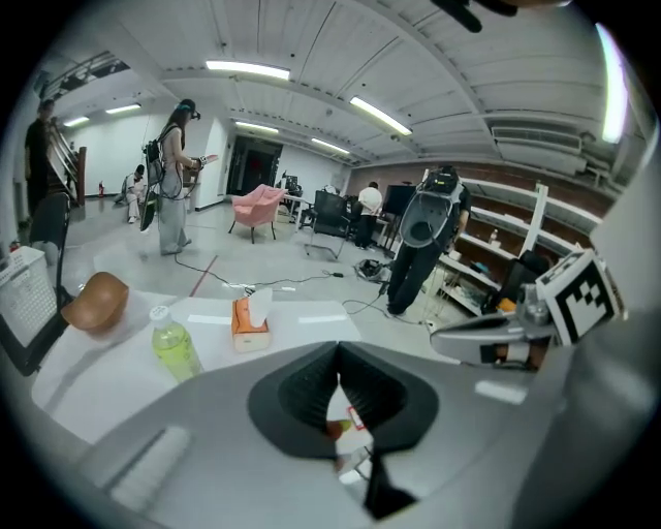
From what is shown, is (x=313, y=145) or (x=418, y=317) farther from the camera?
(x=313, y=145)

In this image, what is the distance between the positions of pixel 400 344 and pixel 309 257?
5.120 ft

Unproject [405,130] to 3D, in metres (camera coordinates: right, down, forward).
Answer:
(1.205, -2.316, 2.064)

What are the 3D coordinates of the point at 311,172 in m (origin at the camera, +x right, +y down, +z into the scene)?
(-0.820, -3.126, 4.781)

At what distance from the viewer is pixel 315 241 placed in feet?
9.964

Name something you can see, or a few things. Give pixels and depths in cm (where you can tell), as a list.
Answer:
- bottle [175,347]
- tissue box [249,325]: 33.0 cm
- red packet [355,418]

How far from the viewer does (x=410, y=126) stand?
2.335 m

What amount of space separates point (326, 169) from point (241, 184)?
3.071m

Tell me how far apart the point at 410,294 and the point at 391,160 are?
4.415m

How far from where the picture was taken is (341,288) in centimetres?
162.4

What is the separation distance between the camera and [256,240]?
2.258m

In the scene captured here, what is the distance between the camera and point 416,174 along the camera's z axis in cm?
329.3

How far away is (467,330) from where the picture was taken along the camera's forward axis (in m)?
0.131

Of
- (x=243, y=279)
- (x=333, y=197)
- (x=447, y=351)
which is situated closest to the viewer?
(x=447, y=351)

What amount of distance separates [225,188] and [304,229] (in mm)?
3809

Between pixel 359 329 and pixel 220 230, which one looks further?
pixel 220 230

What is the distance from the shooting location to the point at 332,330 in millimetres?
496

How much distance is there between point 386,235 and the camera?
394.5 centimetres
